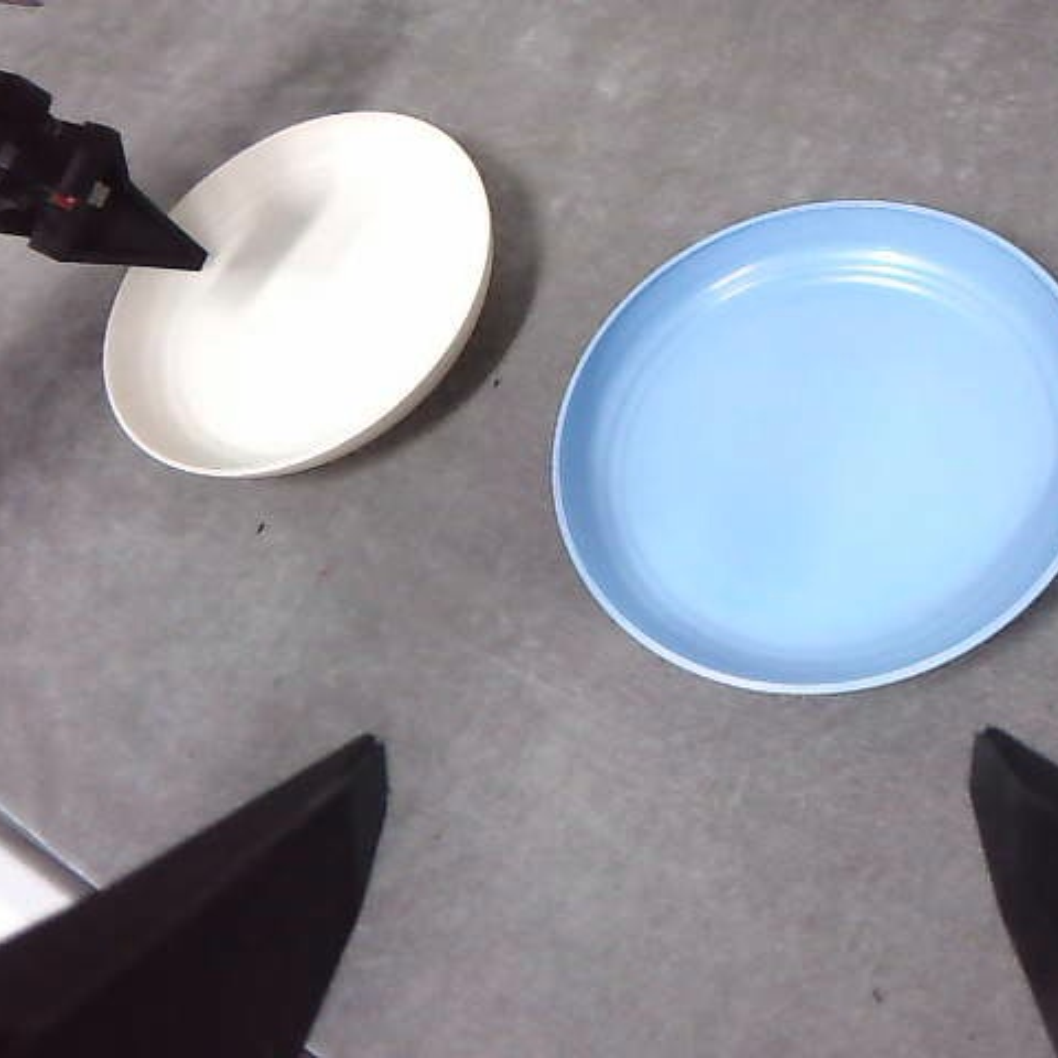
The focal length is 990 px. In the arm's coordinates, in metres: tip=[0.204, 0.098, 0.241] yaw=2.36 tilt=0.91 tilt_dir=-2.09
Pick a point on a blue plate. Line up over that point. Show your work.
Blue plate: pixel (832, 444)
Spot straight below the gripper: (895, 947)
Offset right in the picture: about -0.006 m
Offset up in the picture: about 0.176 m
Picture right, in the arm's axes = (cos(yaw), sin(yaw)) = (cos(2.36), sin(2.36)) = (-0.710, 0.704)
Picture up, in the arm's axes = (-sin(yaw), cos(yaw)) = (-0.704, -0.710)
Move = offset right * picture right + offset up * picture up = -0.006 * (-0.710, 0.704) + 0.176 * (-0.704, -0.710) = (-0.120, -0.129) m
New position = tip + move = (0.204, 0.098) + (-0.120, -0.129) = (0.084, -0.031) m
Length of the move = sqrt((-0.120)^2 + (-0.129)^2) = 0.176 m
Lined up to begin with (within 0.02 m)? 0.176 >= 0.02, so no
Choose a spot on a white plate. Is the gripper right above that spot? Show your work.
White plate: pixel (300, 285)
Spot straight below the gripper: (895, 947)
Offset right in the picture: about -0.256 m
Offset up in the picture: about 0.303 m
Picture right, in the arm's axes = (cos(yaw), sin(yaw)) = (cos(2.36), sin(2.36)) = (-0.710, 0.704)
Picture up, in the arm's axes = (-sin(yaw), cos(yaw)) = (-0.704, -0.710)
Move = offset right * picture right + offset up * picture up = -0.256 * (-0.710, 0.704) + 0.303 * (-0.704, -0.710) = (-0.032, -0.395) m
New position = tip + move = (0.204, 0.098) + (-0.032, -0.395) = (0.172, -0.297) m
Length of the move = sqrt((-0.032)^2 + (-0.395)^2) = 0.396 m
Lined up (within 0.02 m)? 0.396 >= 0.02, so no
